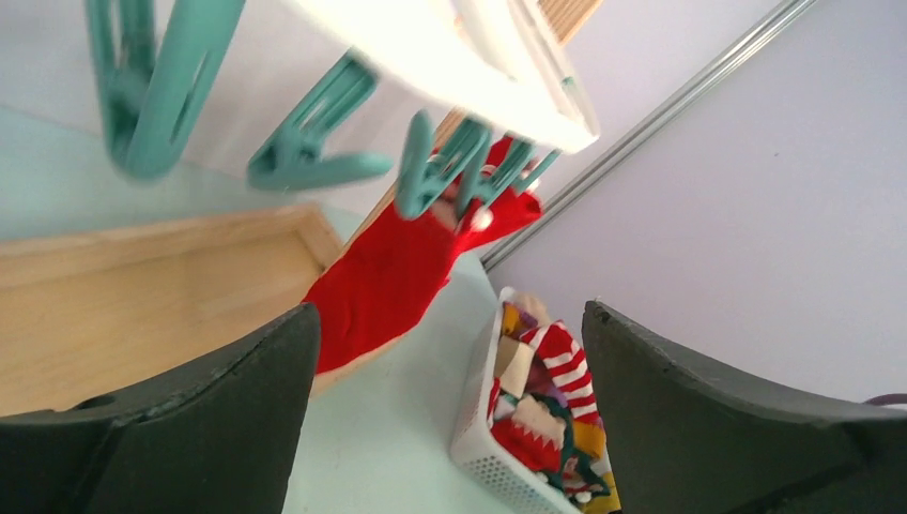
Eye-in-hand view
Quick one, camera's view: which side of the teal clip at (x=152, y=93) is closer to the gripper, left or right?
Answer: right
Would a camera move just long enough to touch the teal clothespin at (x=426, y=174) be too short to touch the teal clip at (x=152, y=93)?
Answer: no
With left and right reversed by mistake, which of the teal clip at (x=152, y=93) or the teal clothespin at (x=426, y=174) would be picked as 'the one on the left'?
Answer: the teal clothespin
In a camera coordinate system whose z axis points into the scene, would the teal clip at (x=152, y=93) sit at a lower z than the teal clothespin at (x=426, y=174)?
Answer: yes
